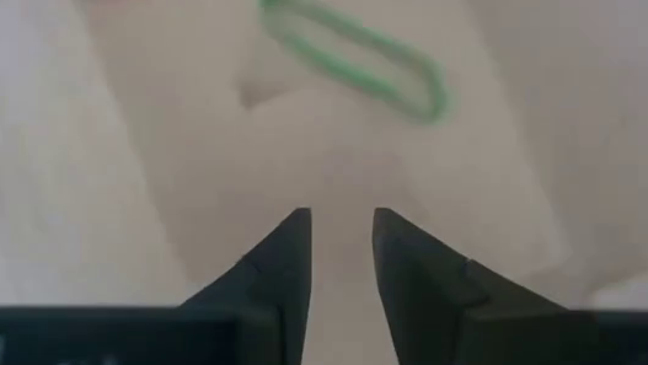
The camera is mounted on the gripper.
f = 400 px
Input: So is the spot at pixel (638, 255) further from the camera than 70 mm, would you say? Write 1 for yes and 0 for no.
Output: 1
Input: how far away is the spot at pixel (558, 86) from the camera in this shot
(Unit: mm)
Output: 154 mm
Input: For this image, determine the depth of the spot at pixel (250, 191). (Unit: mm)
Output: 153 mm
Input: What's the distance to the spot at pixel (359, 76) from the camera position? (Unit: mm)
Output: 152 mm
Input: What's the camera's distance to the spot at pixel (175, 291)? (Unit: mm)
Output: 153 mm
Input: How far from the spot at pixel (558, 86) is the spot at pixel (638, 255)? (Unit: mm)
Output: 70 mm
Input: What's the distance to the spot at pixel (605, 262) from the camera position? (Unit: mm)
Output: 156 mm
